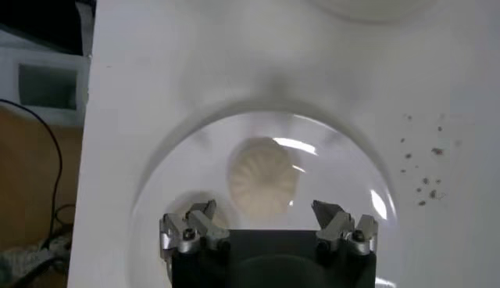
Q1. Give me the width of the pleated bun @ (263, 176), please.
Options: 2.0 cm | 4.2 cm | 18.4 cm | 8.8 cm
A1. 8.8 cm

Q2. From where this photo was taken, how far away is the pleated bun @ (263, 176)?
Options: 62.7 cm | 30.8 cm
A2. 30.8 cm

